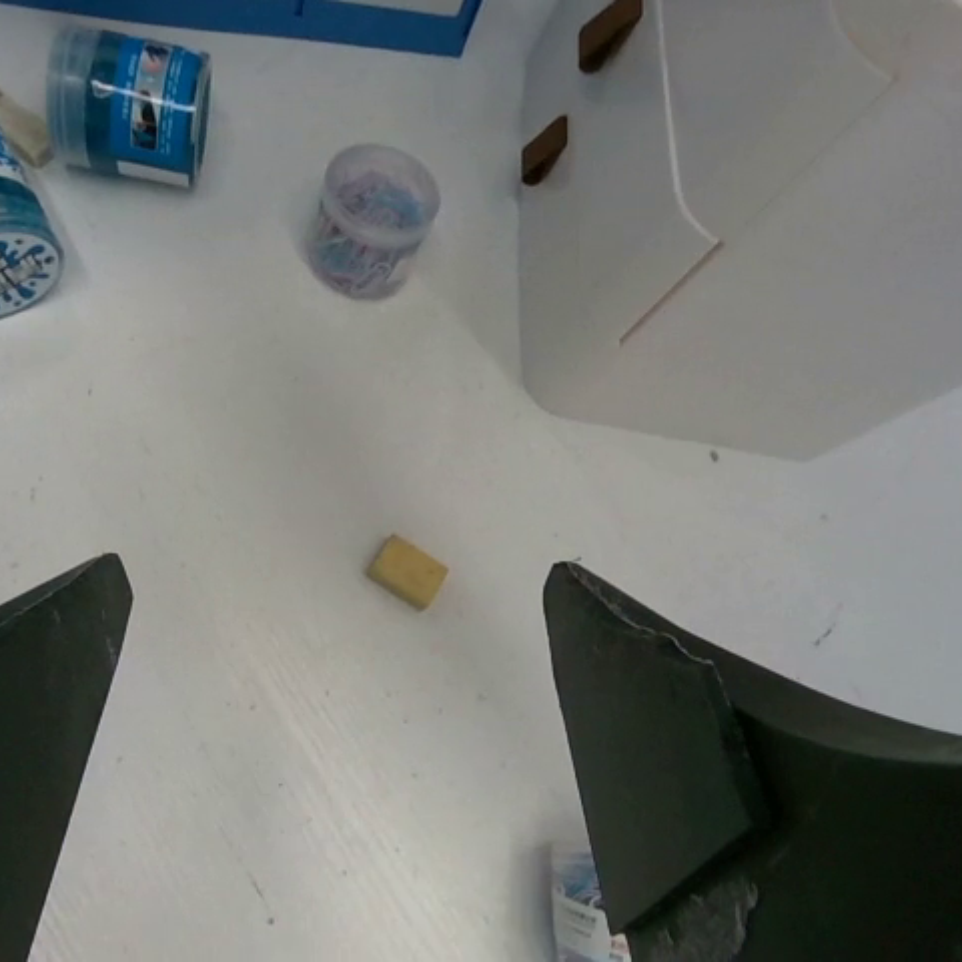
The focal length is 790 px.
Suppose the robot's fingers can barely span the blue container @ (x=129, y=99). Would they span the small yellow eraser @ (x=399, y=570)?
yes
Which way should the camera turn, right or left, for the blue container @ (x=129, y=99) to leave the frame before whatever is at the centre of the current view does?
right
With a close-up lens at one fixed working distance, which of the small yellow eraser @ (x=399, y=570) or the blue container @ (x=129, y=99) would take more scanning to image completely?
the blue container
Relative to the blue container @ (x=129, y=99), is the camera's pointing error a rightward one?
yes
